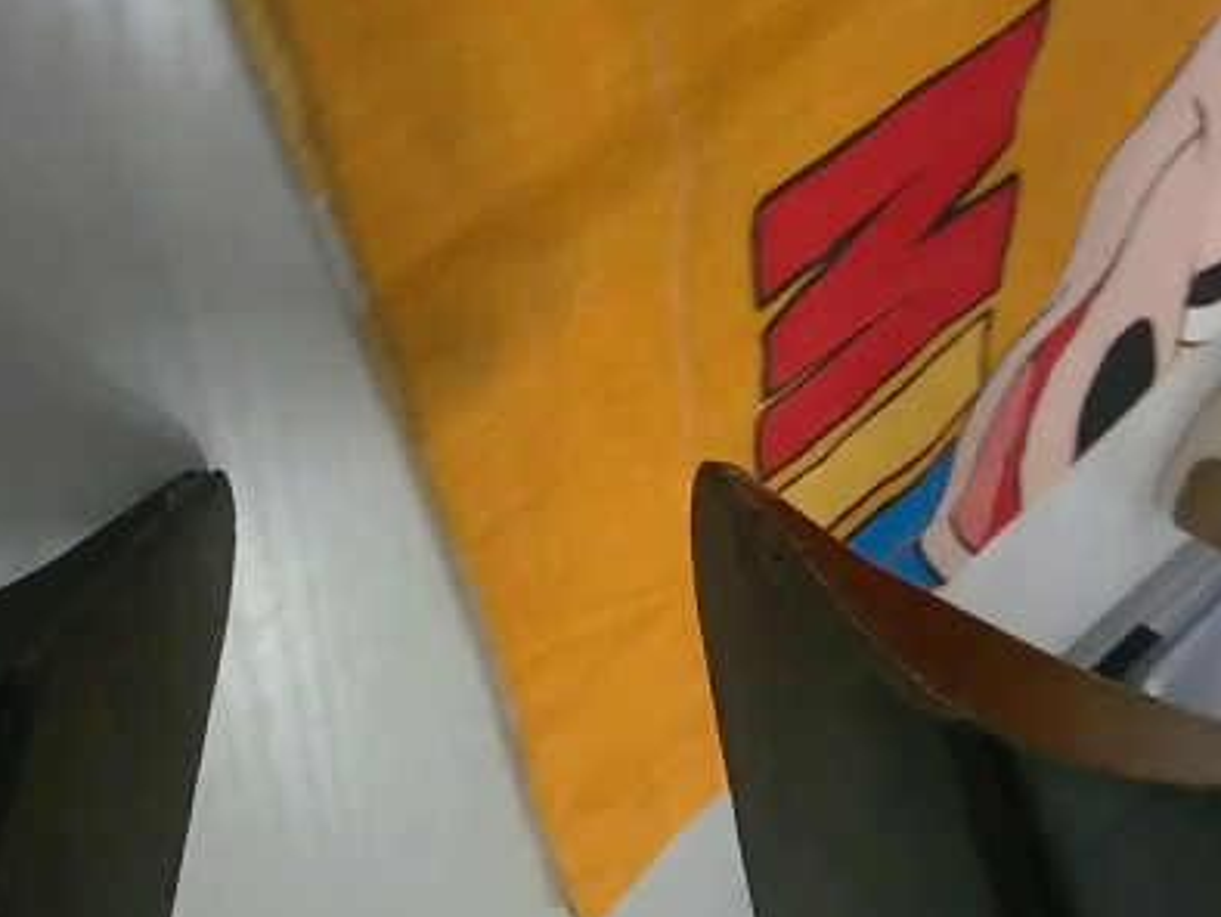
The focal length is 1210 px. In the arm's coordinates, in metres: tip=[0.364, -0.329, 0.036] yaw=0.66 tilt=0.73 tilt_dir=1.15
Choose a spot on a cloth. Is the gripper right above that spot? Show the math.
Cloth: at (819, 26)
Where the gripper would land: (394, 446)
Gap right in the picture: about 0.074 m
Gap up in the picture: about 0.043 m
Picture right, in the arm's axes = (cos(yaw), sin(yaw)) = (cos(0.66), sin(0.66)) = (0.790, 0.613)
Picture up, in the arm's axes = (-sin(yaw), cos(yaw)) = (-0.613, 0.790)
Move = gap right * picture right + gap up * picture up = 0.074 * (0.790, 0.613) + 0.043 * (-0.613, 0.790) = (0.032, 0.079) m
New position = tip + move = (0.364, -0.329) + (0.032, 0.079) = (0.396, -0.250) m
Length of the move = sqrt(0.032^2 + 0.079^2) = 0.085 m
Lined up (within 0.02 m)? 0.085 >= 0.02, so no
